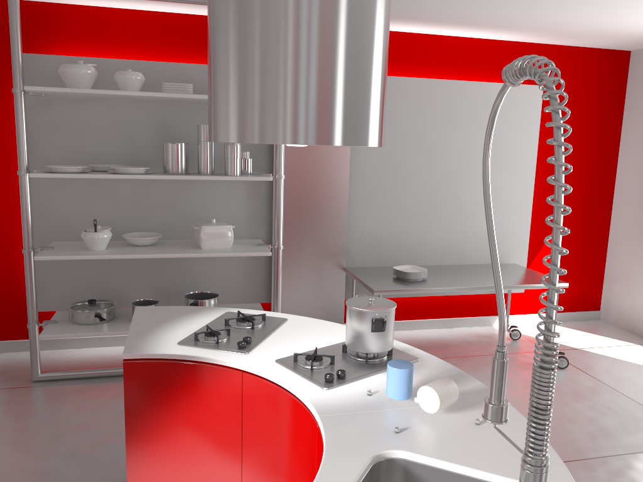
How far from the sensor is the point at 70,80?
3442mm

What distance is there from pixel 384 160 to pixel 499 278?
11.8 ft

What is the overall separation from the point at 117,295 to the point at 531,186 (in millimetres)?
3524

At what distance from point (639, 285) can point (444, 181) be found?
7.08ft

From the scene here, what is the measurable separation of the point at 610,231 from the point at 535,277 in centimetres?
164

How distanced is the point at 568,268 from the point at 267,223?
121 inches

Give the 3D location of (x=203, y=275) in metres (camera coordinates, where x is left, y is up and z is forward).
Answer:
(0.91, -0.27, 4.28)

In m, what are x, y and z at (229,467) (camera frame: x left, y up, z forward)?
(0.34, -0.84, 2.06)

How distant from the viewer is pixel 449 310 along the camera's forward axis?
5.19 meters

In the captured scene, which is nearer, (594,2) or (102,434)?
(102,434)

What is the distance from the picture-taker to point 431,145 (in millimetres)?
4546

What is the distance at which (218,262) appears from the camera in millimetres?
4292

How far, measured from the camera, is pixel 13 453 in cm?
294

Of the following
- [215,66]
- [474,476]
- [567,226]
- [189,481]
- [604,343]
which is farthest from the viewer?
[567,226]

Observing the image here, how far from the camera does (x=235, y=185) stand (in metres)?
4.22

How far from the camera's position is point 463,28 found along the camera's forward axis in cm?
444

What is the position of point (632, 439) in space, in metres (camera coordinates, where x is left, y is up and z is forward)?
(-1.82, -1.17, 3.27)

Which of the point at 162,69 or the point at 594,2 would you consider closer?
the point at 594,2

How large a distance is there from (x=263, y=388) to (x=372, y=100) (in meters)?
1.05

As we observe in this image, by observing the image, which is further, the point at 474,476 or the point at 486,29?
the point at 486,29

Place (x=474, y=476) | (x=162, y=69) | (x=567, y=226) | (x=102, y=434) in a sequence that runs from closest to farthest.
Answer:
(x=474, y=476) → (x=102, y=434) → (x=162, y=69) → (x=567, y=226)

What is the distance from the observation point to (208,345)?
83.8 inches

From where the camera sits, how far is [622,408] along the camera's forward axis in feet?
12.0
